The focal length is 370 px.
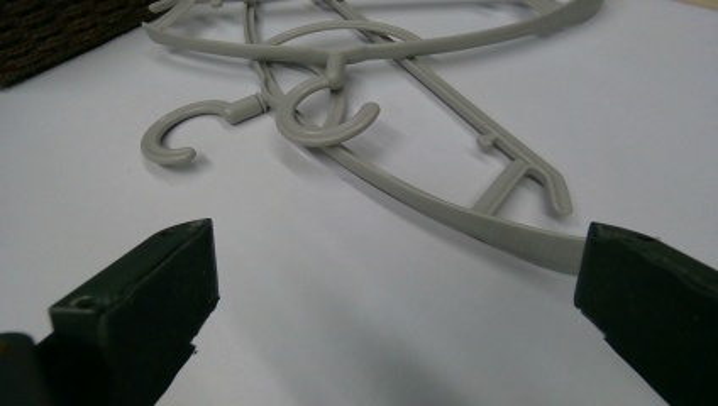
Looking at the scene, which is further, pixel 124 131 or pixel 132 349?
pixel 124 131

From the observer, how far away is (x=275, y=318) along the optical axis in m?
0.17

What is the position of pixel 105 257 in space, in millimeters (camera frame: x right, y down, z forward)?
(-134, 29, 194)

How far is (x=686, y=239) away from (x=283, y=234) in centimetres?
19.6

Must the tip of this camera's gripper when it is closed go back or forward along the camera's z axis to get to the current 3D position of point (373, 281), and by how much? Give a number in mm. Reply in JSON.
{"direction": "forward", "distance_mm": 62}

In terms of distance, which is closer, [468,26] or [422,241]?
[422,241]

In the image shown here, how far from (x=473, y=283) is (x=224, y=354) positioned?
0.12 meters

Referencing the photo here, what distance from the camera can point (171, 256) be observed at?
0.216ft

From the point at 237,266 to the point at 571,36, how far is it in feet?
0.95

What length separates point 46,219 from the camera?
8.43 inches

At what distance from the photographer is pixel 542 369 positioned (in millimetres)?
146

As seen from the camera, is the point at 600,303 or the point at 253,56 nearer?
the point at 600,303

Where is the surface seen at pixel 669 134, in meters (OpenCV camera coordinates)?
(0.181, -0.040, 0.213)

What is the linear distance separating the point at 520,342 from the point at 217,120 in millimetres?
224

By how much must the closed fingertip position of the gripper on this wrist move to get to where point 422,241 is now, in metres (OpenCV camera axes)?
(0.023, 0.013, 0.073)

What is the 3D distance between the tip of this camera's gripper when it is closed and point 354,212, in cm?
8.7

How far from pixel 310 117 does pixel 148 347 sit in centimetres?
20.3

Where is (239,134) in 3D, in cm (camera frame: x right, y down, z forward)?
(-7.8, -4.5, 24.3)

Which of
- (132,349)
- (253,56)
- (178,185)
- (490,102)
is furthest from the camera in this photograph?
(253,56)

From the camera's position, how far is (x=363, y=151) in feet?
0.74

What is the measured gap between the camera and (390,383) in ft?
0.49

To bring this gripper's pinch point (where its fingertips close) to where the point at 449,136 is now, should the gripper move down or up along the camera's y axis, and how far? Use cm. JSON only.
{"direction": "up", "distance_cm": 4.7}

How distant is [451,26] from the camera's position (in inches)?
11.74

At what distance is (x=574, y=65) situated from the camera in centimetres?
25.7

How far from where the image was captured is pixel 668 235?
175mm

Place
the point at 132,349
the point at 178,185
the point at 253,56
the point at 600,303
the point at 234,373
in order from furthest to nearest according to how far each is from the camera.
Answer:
the point at 253,56 > the point at 178,185 > the point at 234,373 > the point at 600,303 > the point at 132,349

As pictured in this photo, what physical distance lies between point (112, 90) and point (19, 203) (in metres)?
0.11
